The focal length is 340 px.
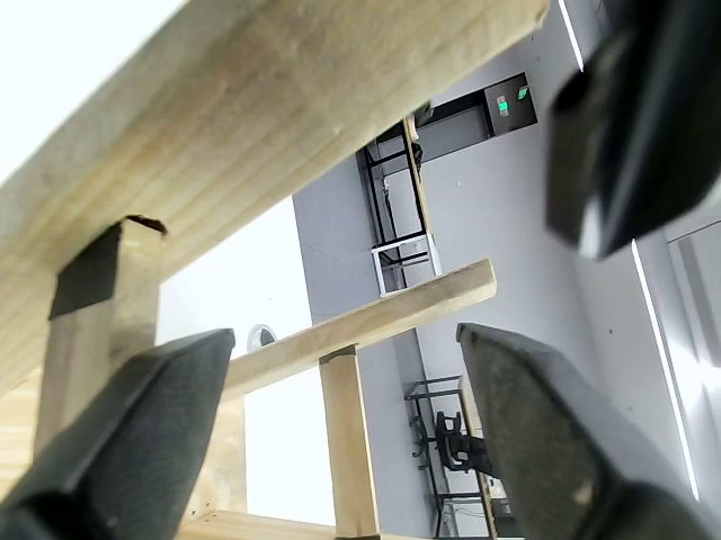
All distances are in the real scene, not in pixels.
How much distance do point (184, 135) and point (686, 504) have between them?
0.341ft

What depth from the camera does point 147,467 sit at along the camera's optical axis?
0.061m

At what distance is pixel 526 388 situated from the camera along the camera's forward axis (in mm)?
68

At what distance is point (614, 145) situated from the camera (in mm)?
67

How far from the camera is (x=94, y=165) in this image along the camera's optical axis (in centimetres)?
7.0

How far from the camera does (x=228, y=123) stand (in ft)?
0.229

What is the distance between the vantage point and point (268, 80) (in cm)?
6.5

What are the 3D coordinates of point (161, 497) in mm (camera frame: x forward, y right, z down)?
(65, -38, 39)

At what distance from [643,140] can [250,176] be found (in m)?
0.083

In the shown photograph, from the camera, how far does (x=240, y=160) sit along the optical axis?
78 mm

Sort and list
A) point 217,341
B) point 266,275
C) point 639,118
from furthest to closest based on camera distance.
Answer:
point 266,275
point 217,341
point 639,118

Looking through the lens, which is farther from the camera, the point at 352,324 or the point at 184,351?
the point at 352,324

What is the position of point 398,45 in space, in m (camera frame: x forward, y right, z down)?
(0.065, 0.007, -0.047)

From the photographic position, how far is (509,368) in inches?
2.91

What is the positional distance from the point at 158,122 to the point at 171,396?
0.177 ft

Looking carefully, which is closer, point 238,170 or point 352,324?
point 238,170

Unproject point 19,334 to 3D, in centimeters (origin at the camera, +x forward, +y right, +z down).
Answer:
(10.9, -10.9, 1.4)

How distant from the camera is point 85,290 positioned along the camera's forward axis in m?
0.082

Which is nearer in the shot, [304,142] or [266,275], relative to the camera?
[304,142]

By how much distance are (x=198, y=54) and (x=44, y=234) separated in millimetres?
58

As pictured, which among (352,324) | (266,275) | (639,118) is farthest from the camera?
(266,275)

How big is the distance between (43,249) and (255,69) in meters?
0.070

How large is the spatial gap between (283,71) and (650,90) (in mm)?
67
